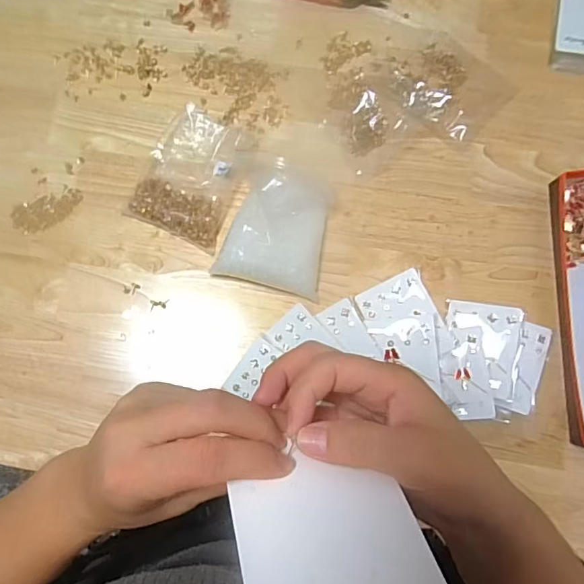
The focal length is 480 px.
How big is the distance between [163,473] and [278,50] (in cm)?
64.6

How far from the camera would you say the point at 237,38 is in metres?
0.696

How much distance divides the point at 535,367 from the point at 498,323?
0.237ft

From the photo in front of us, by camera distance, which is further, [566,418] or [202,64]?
[202,64]

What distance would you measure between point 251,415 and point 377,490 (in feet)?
0.224

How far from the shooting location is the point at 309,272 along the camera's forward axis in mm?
603

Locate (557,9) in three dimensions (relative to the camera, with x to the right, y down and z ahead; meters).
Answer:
(0.338, -0.363, 0.691)

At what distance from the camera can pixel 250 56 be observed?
690mm

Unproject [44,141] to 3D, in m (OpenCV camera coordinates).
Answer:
(-0.346, -0.208, 0.654)

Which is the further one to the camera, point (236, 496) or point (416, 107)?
point (416, 107)

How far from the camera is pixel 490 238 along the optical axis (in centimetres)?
65.2

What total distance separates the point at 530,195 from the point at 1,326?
70.3 centimetres

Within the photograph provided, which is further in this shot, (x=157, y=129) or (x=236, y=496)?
(x=157, y=129)

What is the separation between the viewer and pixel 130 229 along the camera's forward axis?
2.055 ft

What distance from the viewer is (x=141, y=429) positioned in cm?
19.8

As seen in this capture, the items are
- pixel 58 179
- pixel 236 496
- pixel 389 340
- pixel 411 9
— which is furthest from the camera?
pixel 411 9

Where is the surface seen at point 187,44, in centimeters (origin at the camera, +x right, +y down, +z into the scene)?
(-15.0, -34.5, 69.0)

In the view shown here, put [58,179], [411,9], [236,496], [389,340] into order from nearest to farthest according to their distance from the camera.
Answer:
1. [236,496]
2. [389,340]
3. [58,179]
4. [411,9]

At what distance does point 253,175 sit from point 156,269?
0.179 metres

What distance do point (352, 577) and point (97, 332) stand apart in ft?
1.637

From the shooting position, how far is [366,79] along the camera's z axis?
0.683m

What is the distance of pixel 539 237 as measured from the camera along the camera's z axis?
0.662m

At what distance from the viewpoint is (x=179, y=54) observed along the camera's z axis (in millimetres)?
686
